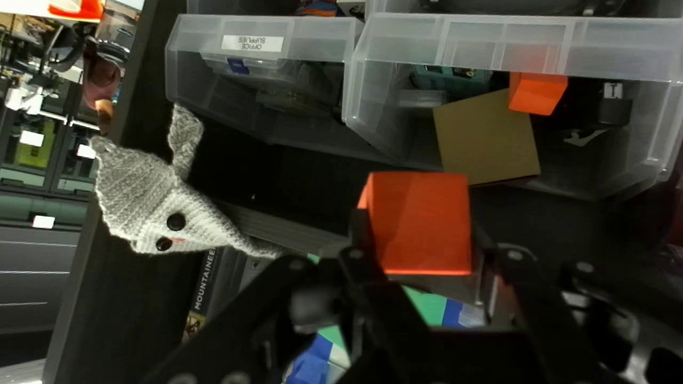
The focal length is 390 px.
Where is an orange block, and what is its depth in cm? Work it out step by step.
Pixel: (416, 201)
Opposite edges: (413, 172), (415, 274)
Span in the image = sqrt((415 - 413)**2 + (274 - 172)**2) = 102 px
True span ~ 3.8 cm
Distance from the camera = focal length * true span / span in the image = 390 * 3.8 / 102 = 14.5 cm
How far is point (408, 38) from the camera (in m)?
0.376
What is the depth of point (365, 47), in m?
0.393
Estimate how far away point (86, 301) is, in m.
0.490
